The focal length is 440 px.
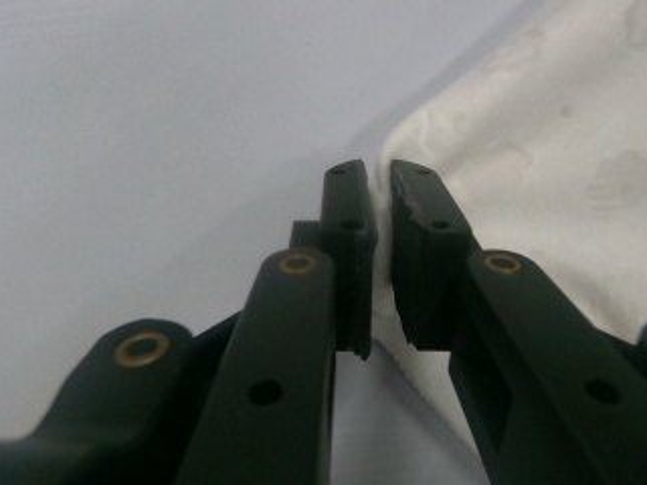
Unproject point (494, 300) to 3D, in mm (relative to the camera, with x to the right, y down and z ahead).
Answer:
(25, 8, 62)

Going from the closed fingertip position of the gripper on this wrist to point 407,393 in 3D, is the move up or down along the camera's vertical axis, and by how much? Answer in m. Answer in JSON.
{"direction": "down", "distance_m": 0.040}

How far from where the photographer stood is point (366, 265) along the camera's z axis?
0.249 feet

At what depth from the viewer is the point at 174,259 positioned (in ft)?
0.348

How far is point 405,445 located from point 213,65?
0.353 feet

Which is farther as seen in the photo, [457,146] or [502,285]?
[457,146]

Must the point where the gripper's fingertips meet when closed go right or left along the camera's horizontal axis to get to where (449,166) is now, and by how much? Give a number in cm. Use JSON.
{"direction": "right", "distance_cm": 2.0}

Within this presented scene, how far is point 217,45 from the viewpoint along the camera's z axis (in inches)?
4.78

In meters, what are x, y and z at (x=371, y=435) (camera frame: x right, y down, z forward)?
(0.011, 0.044, 0.098)

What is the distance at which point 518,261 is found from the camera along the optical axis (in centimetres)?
7.0

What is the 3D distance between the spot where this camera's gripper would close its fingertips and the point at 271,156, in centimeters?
3.0

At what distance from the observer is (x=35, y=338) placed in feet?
0.326

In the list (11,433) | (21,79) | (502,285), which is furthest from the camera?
(21,79)

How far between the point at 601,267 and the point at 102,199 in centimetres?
11.9

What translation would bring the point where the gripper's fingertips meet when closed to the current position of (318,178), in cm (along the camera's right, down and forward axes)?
(-1.1, -1.2, 0.4)

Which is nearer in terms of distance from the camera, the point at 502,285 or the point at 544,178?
the point at 502,285

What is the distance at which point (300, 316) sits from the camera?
0.061m

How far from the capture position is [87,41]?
12.0cm

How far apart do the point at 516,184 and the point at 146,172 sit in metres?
0.090

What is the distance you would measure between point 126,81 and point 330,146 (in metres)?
0.056

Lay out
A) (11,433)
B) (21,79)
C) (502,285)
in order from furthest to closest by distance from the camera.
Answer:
(21,79), (11,433), (502,285)

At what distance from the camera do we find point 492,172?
103 millimetres

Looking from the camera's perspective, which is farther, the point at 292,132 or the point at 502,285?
the point at 292,132

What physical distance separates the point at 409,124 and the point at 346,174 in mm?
25

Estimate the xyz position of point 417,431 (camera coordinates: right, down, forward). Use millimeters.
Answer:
(22, 43, 99)

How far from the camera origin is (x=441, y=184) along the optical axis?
0.088 m
